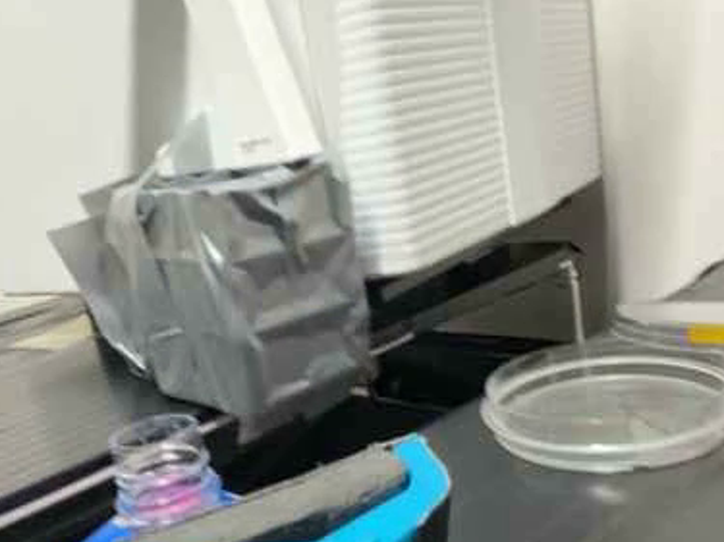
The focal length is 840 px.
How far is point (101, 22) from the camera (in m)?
0.527
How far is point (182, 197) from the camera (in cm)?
40.9
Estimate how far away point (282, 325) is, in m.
0.425
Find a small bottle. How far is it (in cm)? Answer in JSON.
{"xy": [167, 485], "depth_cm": 32.3}
